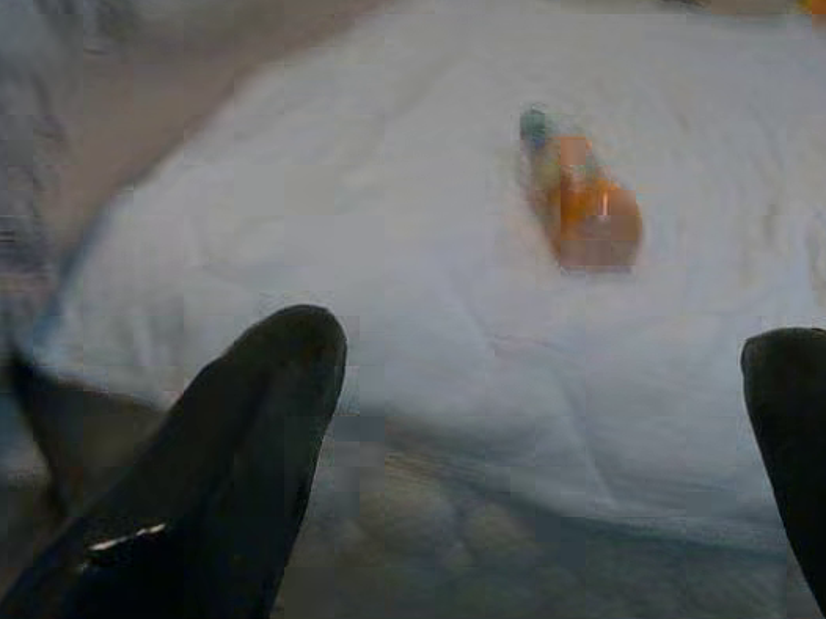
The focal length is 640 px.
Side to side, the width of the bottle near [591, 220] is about 0.059 m.
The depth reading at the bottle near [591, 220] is 0.409 m.
